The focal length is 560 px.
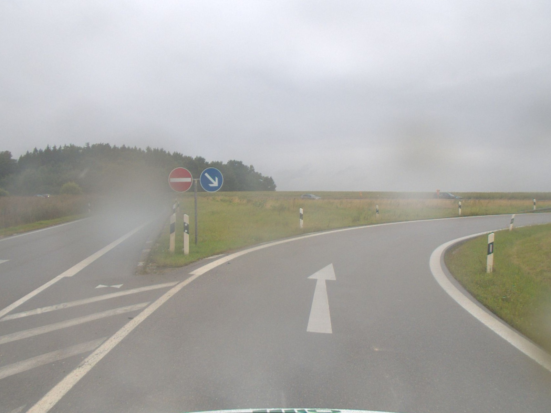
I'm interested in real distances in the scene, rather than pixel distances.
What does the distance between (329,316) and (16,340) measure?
3.83 metres

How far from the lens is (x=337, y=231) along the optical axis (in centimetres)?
2459

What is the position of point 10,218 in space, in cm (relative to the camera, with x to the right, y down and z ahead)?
(-1774, 77, 3693)

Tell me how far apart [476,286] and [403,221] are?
2225 cm

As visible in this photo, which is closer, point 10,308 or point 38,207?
point 10,308

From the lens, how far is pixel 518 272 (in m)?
13.9

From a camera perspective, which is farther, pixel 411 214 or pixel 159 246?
pixel 411 214

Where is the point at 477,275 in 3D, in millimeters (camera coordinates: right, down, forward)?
(4391, 1427, 12193)

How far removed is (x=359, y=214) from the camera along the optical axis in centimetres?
3782

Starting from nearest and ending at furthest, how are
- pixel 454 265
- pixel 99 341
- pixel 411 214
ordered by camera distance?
1. pixel 99 341
2. pixel 454 265
3. pixel 411 214

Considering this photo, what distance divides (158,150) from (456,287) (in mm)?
10088

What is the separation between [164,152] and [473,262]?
9.44 m

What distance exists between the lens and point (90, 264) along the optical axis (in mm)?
12549

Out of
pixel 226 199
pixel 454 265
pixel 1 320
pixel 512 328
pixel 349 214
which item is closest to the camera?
pixel 1 320

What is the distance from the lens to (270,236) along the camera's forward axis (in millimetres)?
20938

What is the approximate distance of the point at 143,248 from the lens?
55.2ft

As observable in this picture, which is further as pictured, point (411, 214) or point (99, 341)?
point (411, 214)

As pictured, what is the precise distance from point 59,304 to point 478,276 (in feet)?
27.8

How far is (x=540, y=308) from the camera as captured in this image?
334 inches

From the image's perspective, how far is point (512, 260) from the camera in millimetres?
17175

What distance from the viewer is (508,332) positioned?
699 centimetres

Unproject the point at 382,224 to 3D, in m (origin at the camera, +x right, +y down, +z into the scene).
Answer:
(5.71, 0.94, 29.77)

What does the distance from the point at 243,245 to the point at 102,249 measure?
4.21m
